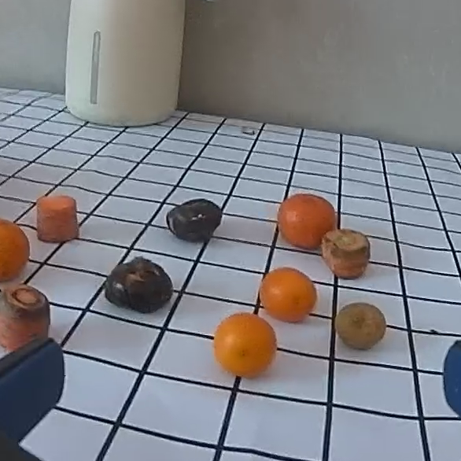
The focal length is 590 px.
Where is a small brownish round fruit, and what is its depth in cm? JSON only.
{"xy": [359, 325], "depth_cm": 31.2}
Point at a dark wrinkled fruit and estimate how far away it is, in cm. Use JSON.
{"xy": [137, 286], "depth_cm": 32.1}
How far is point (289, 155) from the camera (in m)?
0.610
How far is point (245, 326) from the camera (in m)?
0.281
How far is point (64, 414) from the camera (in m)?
0.245
